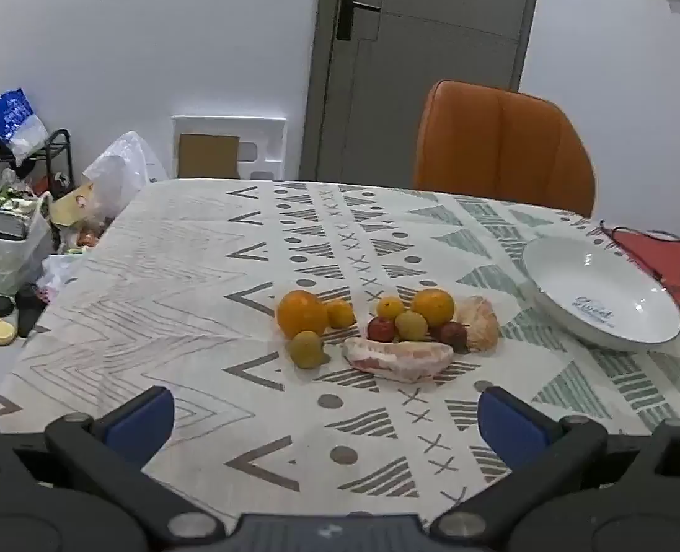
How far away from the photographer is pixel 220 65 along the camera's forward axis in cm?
160.9

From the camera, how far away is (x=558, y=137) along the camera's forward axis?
945mm

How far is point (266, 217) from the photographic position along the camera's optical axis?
1.799 ft

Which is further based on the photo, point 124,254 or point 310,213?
point 310,213

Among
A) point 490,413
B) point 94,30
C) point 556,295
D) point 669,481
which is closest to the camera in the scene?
point 669,481

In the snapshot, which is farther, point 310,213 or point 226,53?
point 226,53

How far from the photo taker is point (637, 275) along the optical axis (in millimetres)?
490

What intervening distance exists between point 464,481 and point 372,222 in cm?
36.7

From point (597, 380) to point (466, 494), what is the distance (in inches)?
7.71

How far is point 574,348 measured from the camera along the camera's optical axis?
40.1 centimetres

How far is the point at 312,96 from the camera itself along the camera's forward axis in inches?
67.62

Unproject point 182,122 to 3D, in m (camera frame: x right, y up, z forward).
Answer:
(-0.616, 0.607, 1.672)

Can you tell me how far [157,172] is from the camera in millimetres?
1639

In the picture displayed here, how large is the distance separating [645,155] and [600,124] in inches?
9.57

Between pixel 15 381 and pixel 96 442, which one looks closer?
pixel 96 442

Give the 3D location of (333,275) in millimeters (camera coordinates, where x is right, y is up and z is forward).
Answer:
(-6, 1, 448)

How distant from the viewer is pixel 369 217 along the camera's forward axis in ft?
1.914

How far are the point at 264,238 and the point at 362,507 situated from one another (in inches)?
12.79

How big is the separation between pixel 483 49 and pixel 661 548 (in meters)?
1.978

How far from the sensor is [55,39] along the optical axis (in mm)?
1414

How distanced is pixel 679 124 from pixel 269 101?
1.444m

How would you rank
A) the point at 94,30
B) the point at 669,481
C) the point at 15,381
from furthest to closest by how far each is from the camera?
the point at 94,30 > the point at 15,381 > the point at 669,481

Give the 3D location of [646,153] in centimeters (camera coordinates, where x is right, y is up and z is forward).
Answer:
(88.6, 35.3, 108.2)
